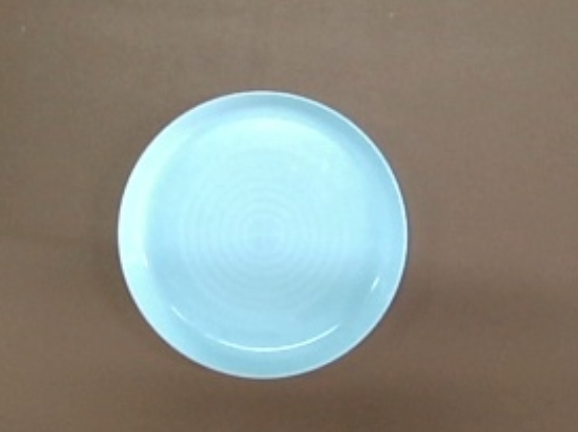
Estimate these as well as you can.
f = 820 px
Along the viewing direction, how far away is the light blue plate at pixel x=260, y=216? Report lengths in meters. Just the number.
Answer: 0.533
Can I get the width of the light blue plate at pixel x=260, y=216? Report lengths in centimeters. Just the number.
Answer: 18.4
